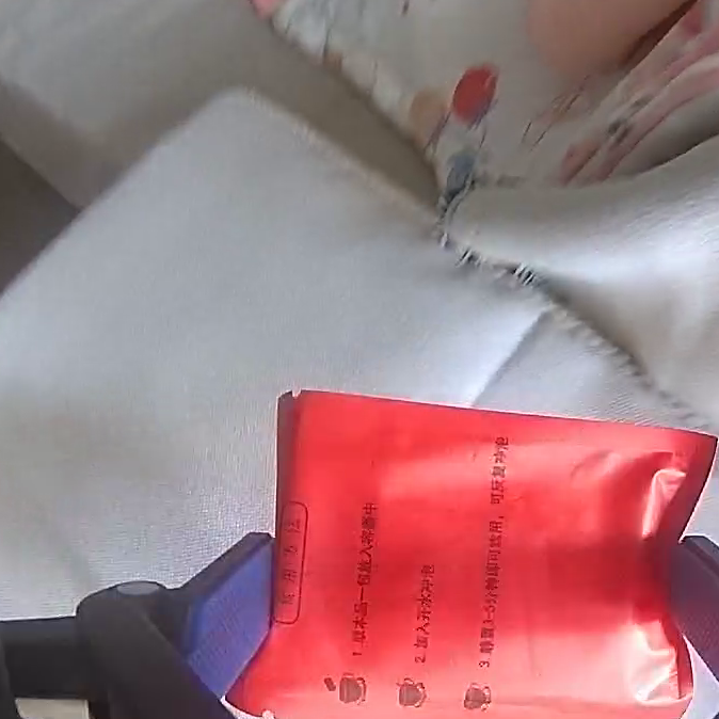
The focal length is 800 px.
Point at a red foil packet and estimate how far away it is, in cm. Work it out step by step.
Position in the image: (466, 563)
Edges: (276, 553), (666, 594)
Span in pixels = sqrt((666 - 276)**2 + (594 - 553)**2) = 392 px
Actual span ~ 6.2 cm
Depth = focal length * actual span / span in pixels = 800 * 6.2 / 392 = 12.7 cm
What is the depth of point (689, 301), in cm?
20.1
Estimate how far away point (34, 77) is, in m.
0.472
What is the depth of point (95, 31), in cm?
46.9
